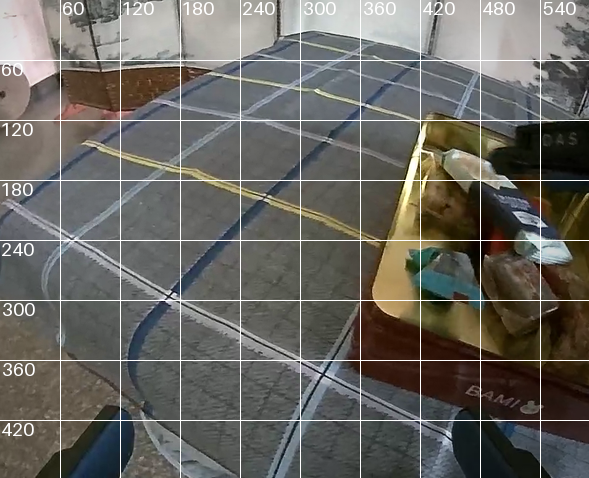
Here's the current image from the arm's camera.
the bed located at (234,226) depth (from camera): 26.4 cm
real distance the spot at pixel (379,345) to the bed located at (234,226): 14.0 cm
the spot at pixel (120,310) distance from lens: 20.9 cm
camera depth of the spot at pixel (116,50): 149.8 cm
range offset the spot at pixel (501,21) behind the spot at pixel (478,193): 60.5 cm
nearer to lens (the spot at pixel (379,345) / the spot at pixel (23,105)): the spot at pixel (379,345)
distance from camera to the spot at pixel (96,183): 30.6 cm
